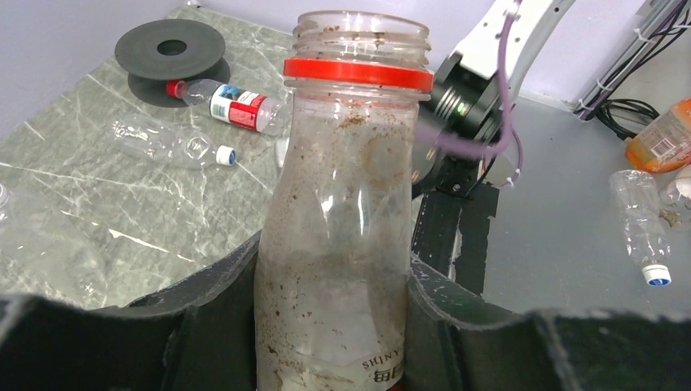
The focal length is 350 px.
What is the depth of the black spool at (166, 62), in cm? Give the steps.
Actual size ≈ 20.9 cm
Edges: (127, 82), (222, 36)
Size in the image = √((222 - 127)² + (82 - 36)²) = 106 px
Distance = focal length · actual size / size in the image = 350 · 20.9 / 106 = 69.0 cm
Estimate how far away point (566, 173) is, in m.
0.683
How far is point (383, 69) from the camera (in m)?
0.077
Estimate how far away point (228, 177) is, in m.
0.593
